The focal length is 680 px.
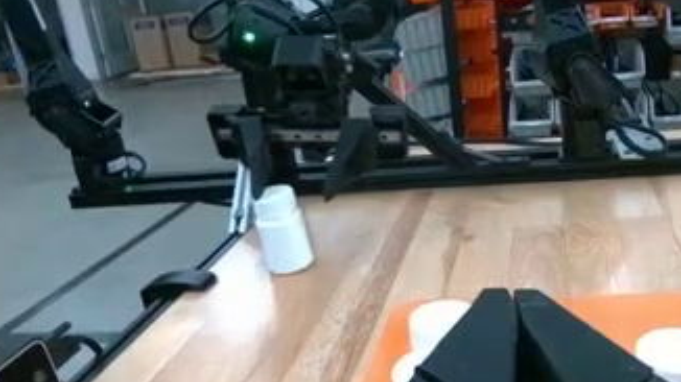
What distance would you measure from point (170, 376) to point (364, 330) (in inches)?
5.30

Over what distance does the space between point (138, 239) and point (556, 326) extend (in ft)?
9.945

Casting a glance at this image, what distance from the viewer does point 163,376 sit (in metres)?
0.477

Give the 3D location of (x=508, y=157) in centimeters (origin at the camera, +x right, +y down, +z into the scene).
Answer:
(20.2, -4.0, 79.1)

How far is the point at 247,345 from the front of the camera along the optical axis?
498 mm

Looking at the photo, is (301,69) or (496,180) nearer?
(301,69)

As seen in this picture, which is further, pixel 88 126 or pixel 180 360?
pixel 88 126

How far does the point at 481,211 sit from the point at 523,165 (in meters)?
0.102

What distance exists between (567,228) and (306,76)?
0.897 ft

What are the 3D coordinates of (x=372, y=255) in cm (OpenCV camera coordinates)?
(3.1, 5.9, 61.5)

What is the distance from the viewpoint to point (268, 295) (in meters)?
0.571

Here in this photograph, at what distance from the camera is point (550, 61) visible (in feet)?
2.291

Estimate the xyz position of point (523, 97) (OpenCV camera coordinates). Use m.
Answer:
(0.656, -0.337, 2.353)

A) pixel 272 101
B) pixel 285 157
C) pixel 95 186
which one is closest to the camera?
pixel 272 101

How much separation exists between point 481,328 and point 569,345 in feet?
0.039

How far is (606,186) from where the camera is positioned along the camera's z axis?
686 mm

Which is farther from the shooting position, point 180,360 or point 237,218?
point 237,218

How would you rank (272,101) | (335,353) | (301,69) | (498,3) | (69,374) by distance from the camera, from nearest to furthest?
(335,353) → (69,374) → (301,69) → (272,101) → (498,3)

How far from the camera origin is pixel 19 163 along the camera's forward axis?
15.557 ft

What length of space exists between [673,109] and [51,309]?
2.370 meters

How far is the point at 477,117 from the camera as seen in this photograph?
259.1 centimetres

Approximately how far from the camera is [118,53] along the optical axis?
16.499 ft

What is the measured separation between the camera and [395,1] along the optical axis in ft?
2.298
